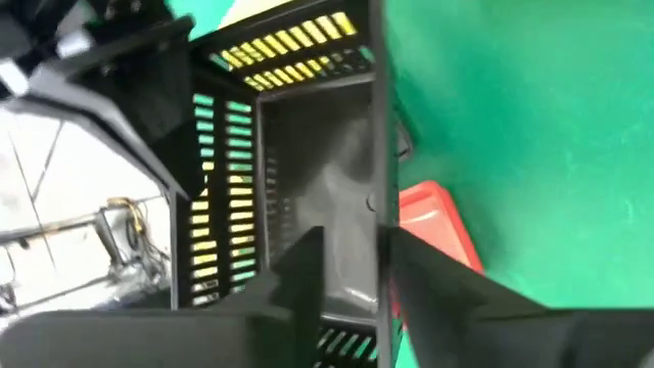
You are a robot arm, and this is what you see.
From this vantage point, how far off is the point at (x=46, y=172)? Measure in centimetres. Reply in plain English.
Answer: In camera coordinates, the point at (x=46, y=172) has a depth of 379.0 centimetres.
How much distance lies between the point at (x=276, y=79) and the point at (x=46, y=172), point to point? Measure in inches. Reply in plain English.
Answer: Straight-line distance, the point at (x=276, y=79) to the point at (x=46, y=172): 190.9 inches.
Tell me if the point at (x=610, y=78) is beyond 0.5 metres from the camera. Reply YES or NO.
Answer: NO
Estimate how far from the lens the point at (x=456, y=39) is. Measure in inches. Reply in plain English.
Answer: The z-distance from the camera to the point at (x=456, y=39) is 11.3 inches.
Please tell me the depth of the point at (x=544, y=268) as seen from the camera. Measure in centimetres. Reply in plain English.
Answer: Relative to the camera, the point at (x=544, y=268) sits at a depth of 27.3 centimetres.
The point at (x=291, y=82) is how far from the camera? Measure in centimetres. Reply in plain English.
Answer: The distance between the lens and the point at (x=291, y=82) is 19.1 centimetres.
